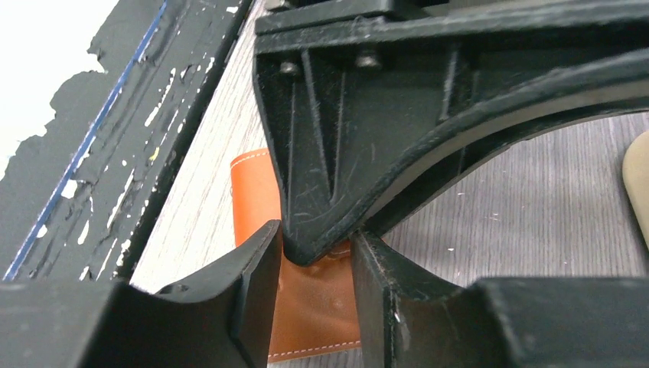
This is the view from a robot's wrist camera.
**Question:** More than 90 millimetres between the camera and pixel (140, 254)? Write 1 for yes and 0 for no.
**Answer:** 1

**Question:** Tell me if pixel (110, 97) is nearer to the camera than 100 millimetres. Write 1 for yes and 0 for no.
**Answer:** 0

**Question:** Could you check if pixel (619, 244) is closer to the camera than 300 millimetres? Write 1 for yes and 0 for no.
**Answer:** 1

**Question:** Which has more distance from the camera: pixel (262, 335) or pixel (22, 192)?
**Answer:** Pixel (22, 192) is deeper.

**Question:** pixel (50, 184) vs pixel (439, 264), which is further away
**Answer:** Pixel (50, 184), by depth.

